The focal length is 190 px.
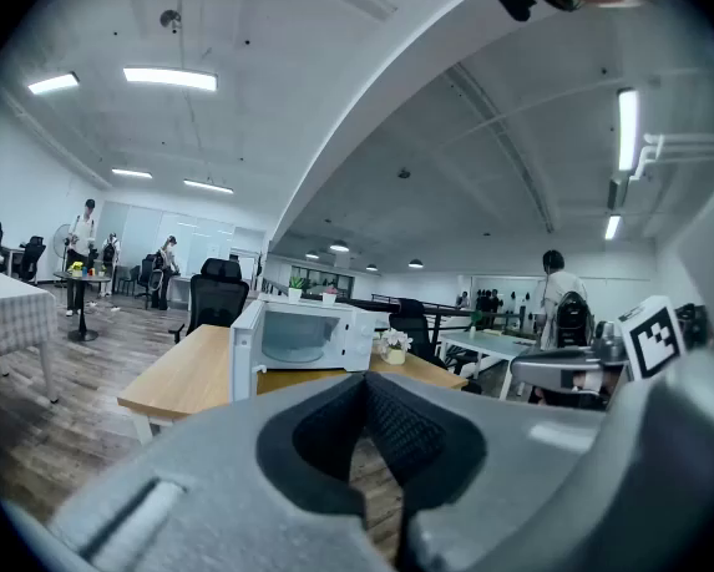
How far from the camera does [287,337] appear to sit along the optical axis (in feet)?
2.846

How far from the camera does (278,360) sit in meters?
0.613

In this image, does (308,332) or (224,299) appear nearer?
(308,332)

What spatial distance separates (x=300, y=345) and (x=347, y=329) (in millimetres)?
257

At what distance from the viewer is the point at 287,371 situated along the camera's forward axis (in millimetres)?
636

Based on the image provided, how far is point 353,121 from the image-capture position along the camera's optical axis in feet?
3.181

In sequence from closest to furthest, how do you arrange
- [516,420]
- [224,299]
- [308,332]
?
[516,420] < [308,332] < [224,299]

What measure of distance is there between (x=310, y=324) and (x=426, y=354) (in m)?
1.133

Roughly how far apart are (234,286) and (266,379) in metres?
1.232

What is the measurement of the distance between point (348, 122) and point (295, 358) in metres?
1.378

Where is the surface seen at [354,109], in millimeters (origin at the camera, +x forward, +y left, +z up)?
(867, 27, 1053)

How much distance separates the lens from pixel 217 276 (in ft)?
4.647

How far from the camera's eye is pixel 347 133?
1094 millimetres

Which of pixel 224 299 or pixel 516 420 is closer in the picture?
pixel 516 420

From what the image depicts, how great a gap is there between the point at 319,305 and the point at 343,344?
0.594 ft

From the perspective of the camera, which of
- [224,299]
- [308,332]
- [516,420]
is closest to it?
[516,420]

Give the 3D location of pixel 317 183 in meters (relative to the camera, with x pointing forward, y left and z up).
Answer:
(1.860, 0.437, 1.100)

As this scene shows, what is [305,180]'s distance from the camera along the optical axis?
1.788 metres

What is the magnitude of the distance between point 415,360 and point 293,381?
0.680m

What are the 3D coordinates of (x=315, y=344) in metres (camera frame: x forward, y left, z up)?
(0.877, 0.199, -0.283)

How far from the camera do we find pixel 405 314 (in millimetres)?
1552

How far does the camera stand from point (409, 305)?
1553 mm
